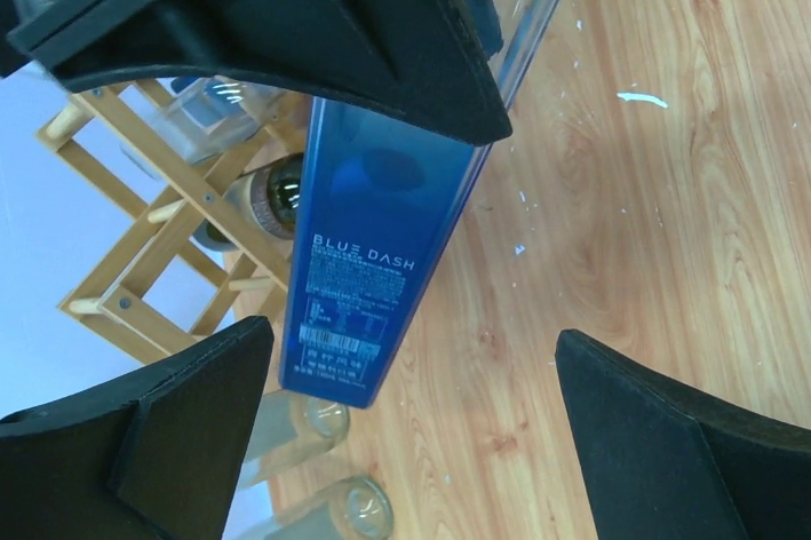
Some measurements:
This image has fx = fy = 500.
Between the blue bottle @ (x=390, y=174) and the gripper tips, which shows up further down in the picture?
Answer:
the gripper tips
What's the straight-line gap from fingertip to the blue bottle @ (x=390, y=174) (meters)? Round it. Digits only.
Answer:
0.06
